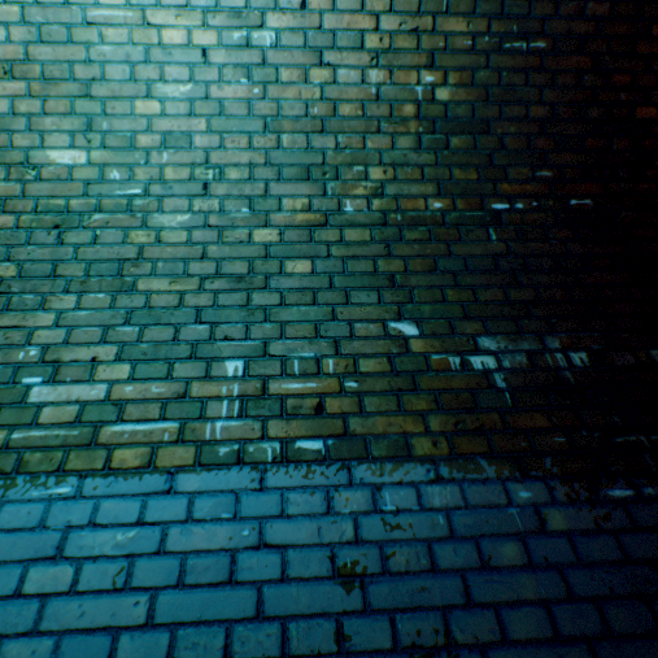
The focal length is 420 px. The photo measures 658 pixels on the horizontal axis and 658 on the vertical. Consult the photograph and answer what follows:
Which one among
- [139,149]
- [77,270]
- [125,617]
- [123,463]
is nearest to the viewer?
[125,617]

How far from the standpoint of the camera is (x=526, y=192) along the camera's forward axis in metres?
2.32

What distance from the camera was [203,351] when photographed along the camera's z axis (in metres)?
1.78

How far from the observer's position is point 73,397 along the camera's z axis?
1.61 meters

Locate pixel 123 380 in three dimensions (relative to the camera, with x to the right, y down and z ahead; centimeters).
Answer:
(-84, 21, 167)

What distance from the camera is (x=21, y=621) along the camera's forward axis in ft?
3.79

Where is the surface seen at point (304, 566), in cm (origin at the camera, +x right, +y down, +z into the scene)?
(-8, 74, 129)

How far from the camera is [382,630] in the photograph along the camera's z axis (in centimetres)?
120

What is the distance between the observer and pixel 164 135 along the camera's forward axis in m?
2.19

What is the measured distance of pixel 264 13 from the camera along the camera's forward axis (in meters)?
2.21

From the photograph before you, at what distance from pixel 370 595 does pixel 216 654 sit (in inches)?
18.1

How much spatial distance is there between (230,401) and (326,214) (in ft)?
3.64

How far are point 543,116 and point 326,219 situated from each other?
4.62ft

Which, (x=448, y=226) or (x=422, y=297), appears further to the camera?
(x=448, y=226)

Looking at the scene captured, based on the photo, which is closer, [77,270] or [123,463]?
[123,463]

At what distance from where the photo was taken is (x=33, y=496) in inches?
54.1

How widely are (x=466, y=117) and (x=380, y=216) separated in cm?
79

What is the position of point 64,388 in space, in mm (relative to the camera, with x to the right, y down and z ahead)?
(-1064, 240, 1635)

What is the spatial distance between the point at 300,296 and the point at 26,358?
3.92 ft

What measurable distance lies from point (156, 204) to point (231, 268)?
55 centimetres

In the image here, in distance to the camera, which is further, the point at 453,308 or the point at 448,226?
the point at 448,226

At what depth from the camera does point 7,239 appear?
78.6 inches

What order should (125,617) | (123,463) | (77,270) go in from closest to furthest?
1. (125,617)
2. (123,463)
3. (77,270)
